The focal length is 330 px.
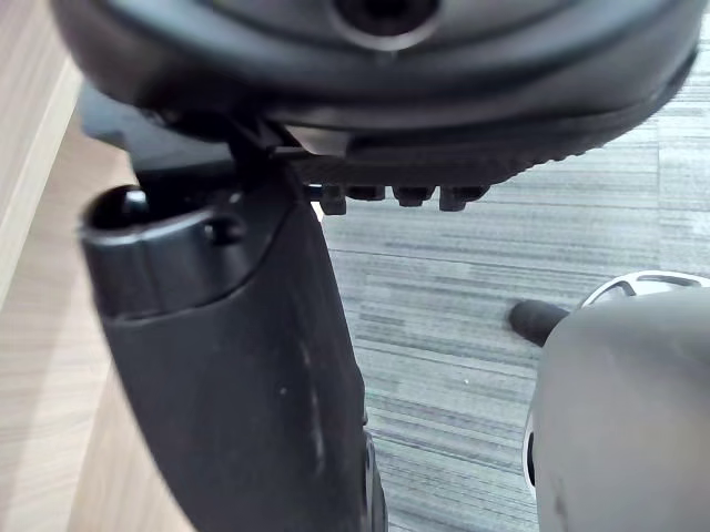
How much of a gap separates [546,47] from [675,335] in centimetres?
15.3

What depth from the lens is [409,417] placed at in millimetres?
584

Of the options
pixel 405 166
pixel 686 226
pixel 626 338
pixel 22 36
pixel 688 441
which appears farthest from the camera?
pixel 686 226

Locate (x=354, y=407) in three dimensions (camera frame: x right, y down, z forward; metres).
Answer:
(-0.002, 0.035, 0.086)

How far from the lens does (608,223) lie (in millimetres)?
546

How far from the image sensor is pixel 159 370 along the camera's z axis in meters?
0.05

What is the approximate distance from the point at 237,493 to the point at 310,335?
1.29 inches

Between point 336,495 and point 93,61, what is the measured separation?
0.305 ft

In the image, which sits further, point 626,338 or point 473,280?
point 473,280

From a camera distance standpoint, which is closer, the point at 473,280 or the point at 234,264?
the point at 234,264

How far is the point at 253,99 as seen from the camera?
47mm

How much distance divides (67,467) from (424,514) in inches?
26.54

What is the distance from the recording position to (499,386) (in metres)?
0.55

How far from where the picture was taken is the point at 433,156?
0.06 meters

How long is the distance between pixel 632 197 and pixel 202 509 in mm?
696

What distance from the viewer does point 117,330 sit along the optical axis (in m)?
0.05

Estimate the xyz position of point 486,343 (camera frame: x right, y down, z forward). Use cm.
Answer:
(21.4, 12.1, 56.9)

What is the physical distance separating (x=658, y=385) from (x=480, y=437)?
480mm

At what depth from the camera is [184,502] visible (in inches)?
2.56

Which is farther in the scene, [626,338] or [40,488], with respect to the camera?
[40,488]

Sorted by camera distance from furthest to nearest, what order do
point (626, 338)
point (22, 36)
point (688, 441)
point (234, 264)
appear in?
1. point (22, 36)
2. point (626, 338)
3. point (688, 441)
4. point (234, 264)

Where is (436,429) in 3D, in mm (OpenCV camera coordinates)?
(129, 268, 568)

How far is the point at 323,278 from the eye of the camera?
0.246 ft
